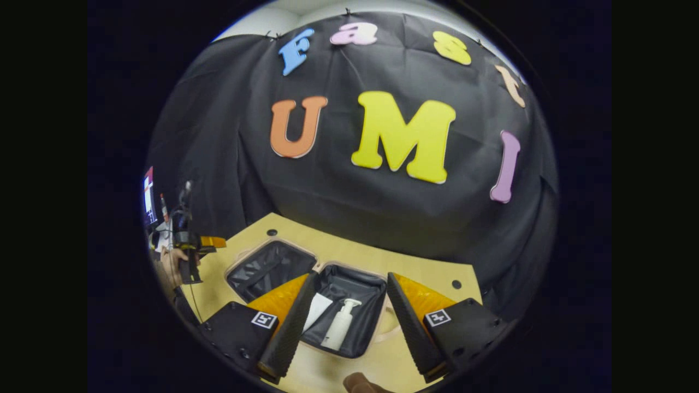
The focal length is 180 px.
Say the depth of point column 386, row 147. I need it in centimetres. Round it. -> 55 centimetres or so.
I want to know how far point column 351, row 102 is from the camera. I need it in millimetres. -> 503 millimetres or so.
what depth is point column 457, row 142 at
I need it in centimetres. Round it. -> It's about 49 centimetres away.
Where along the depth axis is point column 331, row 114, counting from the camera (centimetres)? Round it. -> About 52 centimetres from the camera.
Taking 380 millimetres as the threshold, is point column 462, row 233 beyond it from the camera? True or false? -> true
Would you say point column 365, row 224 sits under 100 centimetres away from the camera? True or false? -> true
